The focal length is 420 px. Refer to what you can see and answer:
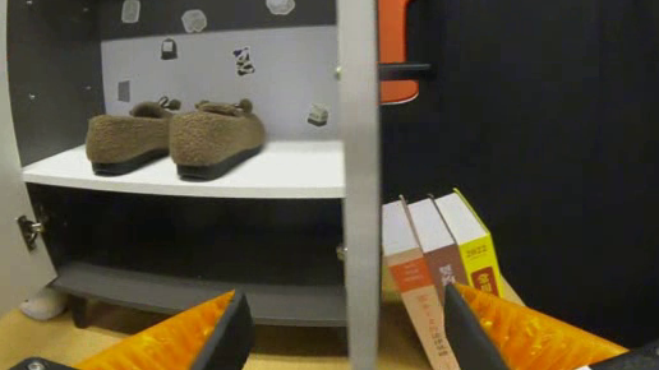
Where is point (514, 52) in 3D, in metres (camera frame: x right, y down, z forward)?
(0.423, -0.324, 0.817)

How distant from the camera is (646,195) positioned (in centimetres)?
78.7

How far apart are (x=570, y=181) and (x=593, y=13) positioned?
49.2 cm

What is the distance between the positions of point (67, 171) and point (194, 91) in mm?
312

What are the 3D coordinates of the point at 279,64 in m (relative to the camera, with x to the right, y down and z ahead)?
(-0.093, -0.246, 0.712)

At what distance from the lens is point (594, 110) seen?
0.862 meters

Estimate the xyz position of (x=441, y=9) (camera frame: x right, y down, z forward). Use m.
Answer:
(0.246, -0.423, 0.788)

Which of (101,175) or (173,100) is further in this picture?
(173,100)

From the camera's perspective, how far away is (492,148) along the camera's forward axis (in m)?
0.897

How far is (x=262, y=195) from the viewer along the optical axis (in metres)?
0.506

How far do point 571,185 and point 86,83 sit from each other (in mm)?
1157

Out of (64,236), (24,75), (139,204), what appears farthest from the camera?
(139,204)

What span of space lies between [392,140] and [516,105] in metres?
0.307

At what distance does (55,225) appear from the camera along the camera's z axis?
24.74 inches

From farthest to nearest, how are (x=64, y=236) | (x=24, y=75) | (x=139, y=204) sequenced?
(x=139, y=204) > (x=64, y=236) > (x=24, y=75)

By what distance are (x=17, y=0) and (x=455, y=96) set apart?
891 mm

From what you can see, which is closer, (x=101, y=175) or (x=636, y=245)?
(x=101, y=175)

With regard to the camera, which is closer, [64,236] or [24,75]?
[24,75]

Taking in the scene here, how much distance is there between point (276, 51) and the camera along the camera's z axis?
2.304 ft

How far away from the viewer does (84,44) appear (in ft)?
2.154

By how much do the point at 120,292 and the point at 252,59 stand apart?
52.7 centimetres

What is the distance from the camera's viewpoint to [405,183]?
36.84 inches

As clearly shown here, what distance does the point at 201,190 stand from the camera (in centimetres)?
50.9
